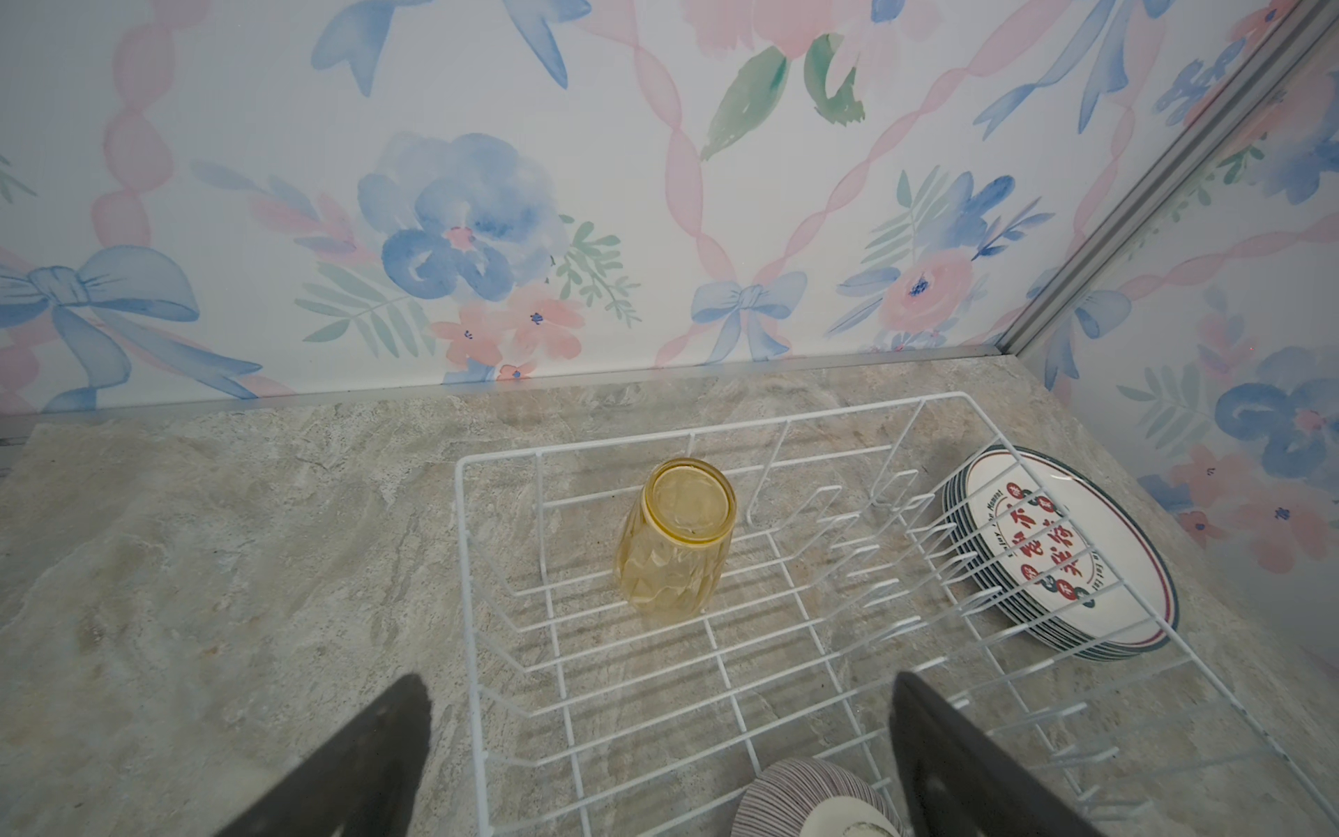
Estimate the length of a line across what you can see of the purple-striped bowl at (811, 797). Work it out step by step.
True size ≈ 7.9 cm
Edges: (742, 797), (880, 797)
Apparent size = 880 - 742 = 138 px
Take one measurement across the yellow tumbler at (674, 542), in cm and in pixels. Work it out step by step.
True size ≈ 11.0 cm
Edges: (651, 616), (701, 461)
Apparent size = sqrt((701 - 651)^2 + (616 - 461)^2) = 163 px
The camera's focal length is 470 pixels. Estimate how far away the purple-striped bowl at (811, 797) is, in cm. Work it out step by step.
Depth = focal length * true size / apparent size = 470 * 7.9 / 138 = 26.9 cm
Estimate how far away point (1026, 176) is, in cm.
53.2
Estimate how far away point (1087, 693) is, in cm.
40.3
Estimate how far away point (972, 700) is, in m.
0.381
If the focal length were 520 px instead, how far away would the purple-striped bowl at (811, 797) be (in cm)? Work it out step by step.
Depth = focal length * true size / apparent size = 520 * 7.9 / 138 = 29.8 cm
